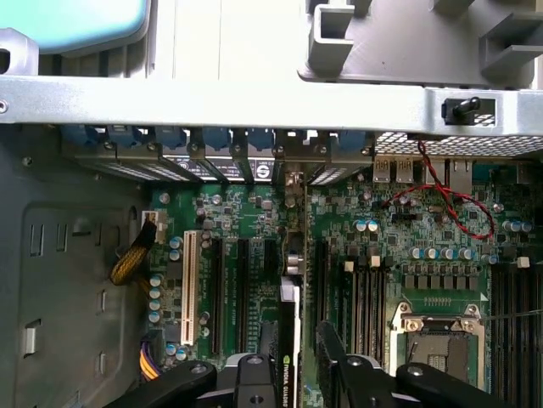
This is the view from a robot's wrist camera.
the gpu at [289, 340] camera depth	0.194m
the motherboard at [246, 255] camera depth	0.263m
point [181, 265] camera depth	0.261m
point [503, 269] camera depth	0.266m
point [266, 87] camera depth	0.118m
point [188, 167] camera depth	0.196m
